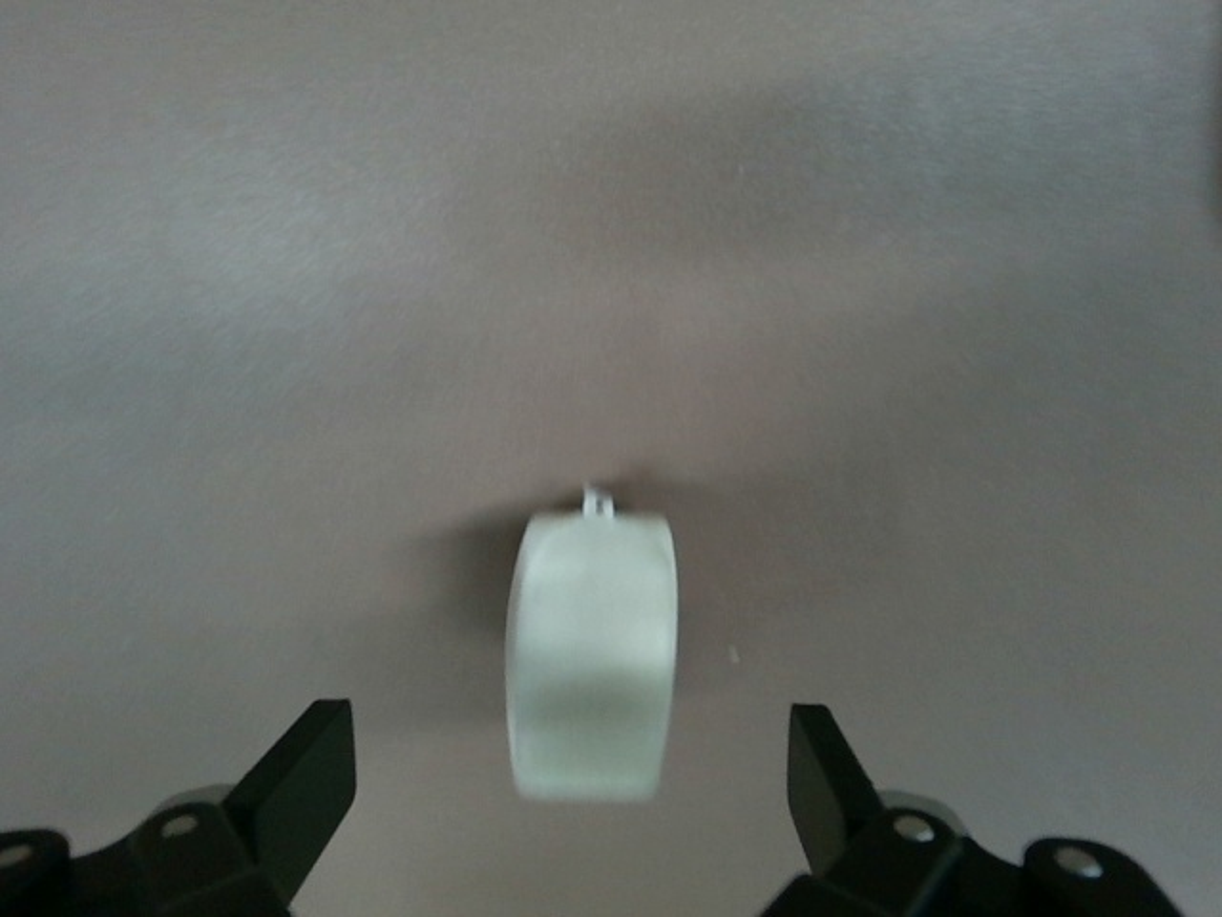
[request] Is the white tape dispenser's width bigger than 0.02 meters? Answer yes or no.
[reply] Yes.
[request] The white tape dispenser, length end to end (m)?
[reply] 0.072 meters.
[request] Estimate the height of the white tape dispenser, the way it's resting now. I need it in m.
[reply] 0.040 meters.
